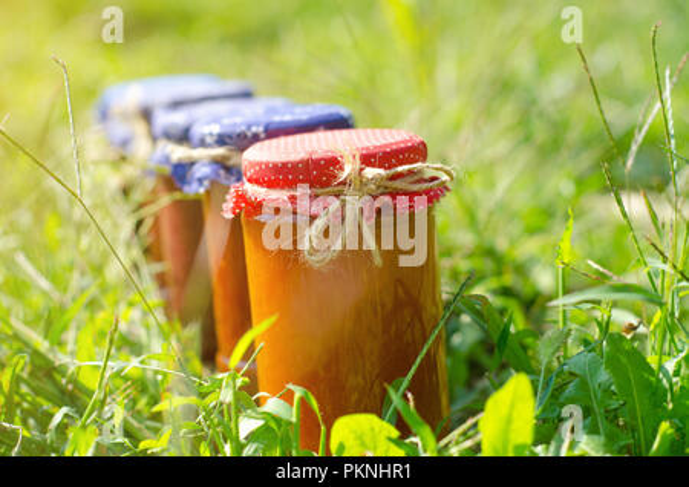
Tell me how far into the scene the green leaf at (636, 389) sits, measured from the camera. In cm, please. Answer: The range from the camera to the green leaf at (636, 389) is 50.2 centimetres.
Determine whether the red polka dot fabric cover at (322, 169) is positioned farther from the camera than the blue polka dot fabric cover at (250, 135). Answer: No.
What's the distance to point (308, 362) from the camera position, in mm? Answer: Point (308, 362) is at a depth of 533 millimetres.
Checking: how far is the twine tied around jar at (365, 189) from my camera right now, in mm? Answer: Seen from the camera, the twine tied around jar at (365, 189) lies at a depth of 505 millimetres.
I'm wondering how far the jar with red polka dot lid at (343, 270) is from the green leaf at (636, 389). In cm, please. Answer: distance from the green leaf at (636, 389) to the jar with red polka dot lid at (343, 270) is roughly 13.3 centimetres
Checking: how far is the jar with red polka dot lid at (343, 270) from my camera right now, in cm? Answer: The distance between the lens and the jar with red polka dot lid at (343, 270) is 52.1 centimetres.
